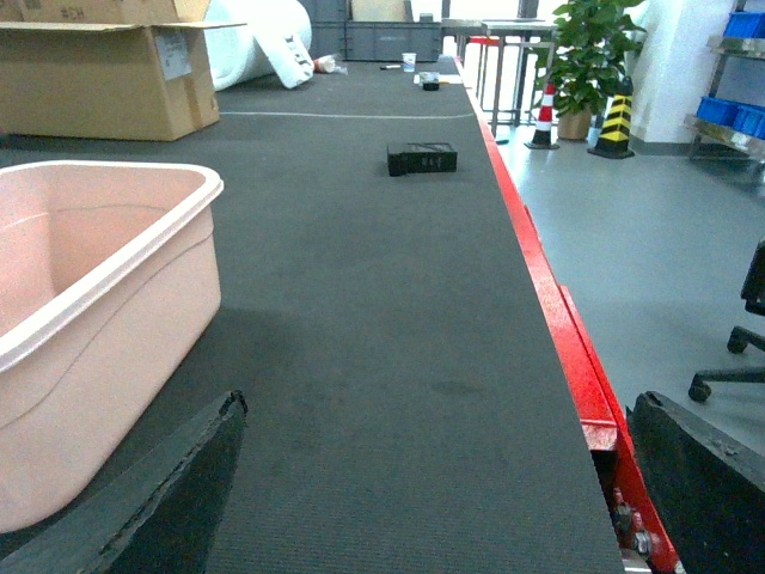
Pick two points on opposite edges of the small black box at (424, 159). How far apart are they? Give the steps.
Actual size: about 13.6 cm
Edge pixels: (387, 159), (456, 159)
Size in pixels = 456 - 387 = 69 px
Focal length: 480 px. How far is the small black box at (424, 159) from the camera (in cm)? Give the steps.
Distance from the camera = focal length * actual size / size in pixels = 480 * 13.6 / 69 = 94.6 cm
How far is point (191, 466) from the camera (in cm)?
8.2
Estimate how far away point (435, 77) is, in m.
1.984
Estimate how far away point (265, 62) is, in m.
1.967
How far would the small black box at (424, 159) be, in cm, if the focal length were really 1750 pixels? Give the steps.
Distance from the camera = focal length * actual size / size in pixels = 1750 * 13.6 / 69 = 344.9 cm
